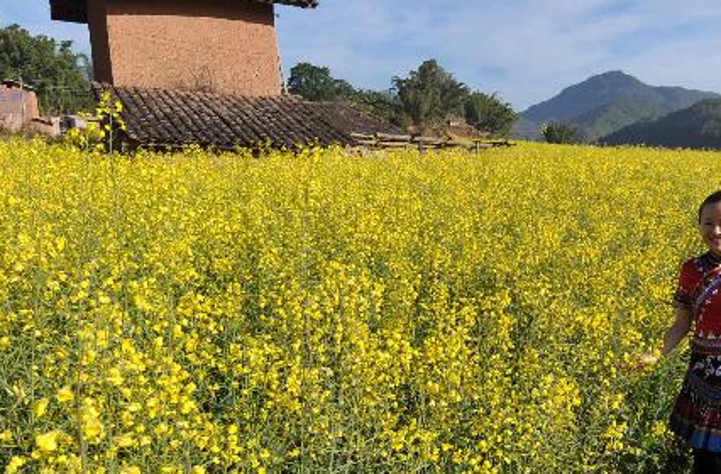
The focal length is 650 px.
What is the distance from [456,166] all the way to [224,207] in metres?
8.68

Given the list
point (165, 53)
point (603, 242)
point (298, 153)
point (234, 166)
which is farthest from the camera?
point (165, 53)

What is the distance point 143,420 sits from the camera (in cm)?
263

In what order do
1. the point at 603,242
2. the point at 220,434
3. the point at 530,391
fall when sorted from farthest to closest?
1. the point at 603,242
2. the point at 530,391
3. the point at 220,434

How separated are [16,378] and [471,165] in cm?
1347

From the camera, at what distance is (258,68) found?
19931mm

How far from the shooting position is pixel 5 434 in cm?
235

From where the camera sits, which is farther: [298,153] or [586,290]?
[298,153]

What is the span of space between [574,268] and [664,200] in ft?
19.8

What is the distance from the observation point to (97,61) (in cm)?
1959

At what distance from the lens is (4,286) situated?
4275 millimetres

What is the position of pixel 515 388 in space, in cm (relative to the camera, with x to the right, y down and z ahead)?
(101, 98, 416)

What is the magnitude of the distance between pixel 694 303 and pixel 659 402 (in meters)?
1.44

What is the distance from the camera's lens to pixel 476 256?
6833mm

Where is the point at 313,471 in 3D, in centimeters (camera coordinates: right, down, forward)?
(-24, 122, 340)

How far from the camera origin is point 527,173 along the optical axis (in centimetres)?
1453

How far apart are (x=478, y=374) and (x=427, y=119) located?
222ft

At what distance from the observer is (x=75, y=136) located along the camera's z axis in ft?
21.8

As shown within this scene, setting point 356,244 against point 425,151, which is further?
point 425,151

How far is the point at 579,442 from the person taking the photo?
4.03 meters

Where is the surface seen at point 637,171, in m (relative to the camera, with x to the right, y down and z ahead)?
(6.86, -1.60, 15.84)

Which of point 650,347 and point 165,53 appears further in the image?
point 165,53

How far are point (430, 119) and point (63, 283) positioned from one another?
2724 inches
